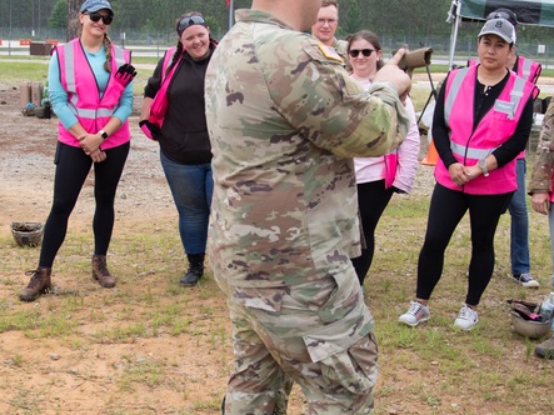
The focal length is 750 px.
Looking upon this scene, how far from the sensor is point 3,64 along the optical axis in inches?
1098

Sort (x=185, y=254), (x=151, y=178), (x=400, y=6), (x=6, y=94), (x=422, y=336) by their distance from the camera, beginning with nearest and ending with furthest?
1. (x=422, y=336)
2. (x=185, y=254)
3. (x=151, y=178)
4. (x=6, y=94)
5. (x=400, y=6)

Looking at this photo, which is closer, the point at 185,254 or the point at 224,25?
the point at 185,254

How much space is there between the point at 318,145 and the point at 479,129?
8.81 feet

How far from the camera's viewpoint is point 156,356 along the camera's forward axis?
173 inches

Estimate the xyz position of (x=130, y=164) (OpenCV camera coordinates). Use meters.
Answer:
(-2.09, -0.61, 10.74)

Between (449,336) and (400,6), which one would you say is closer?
(449,336)

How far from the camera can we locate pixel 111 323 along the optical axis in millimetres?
4880

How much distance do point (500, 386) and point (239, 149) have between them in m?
2.68

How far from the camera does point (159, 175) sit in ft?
33.2

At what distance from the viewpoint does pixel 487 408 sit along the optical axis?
3.93 meters

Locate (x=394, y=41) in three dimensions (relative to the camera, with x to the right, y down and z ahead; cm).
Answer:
(832, -1171, 5409)

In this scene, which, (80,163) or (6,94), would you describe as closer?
(80,163)

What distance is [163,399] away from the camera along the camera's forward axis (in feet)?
12.8

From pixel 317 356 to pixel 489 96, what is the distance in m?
2.95

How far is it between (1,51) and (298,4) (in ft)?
134

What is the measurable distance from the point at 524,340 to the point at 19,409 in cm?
308

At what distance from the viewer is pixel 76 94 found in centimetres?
514

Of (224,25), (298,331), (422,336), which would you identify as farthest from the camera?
(224,25)

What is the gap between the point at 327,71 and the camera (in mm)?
2056

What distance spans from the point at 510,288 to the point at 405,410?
2334 millimetres

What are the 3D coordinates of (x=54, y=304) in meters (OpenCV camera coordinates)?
(-1.54, 0.67, 5.16)

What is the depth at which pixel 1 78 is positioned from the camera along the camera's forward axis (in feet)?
72.4
